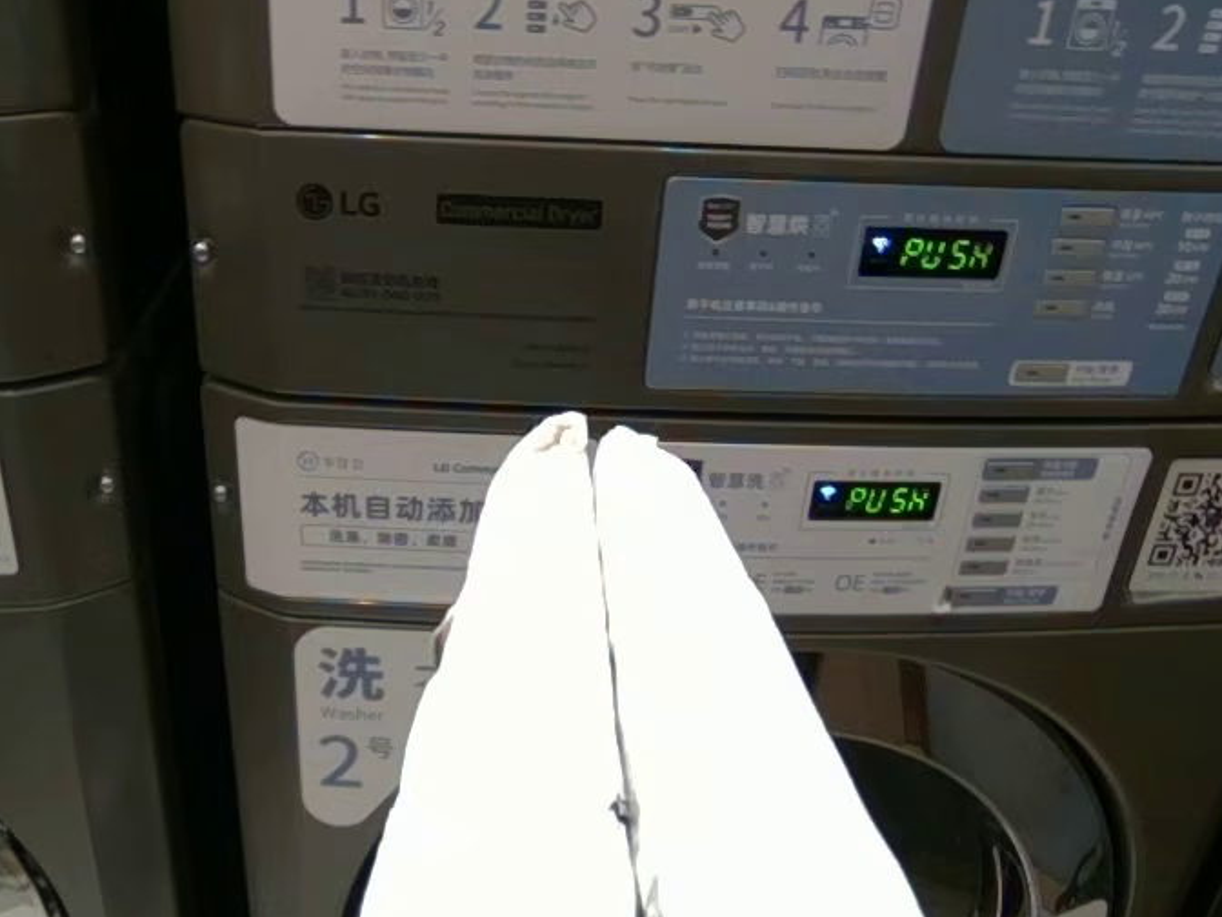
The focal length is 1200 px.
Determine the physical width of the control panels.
That'd be about 105 mm.
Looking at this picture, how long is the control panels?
Approximately 280 mm.
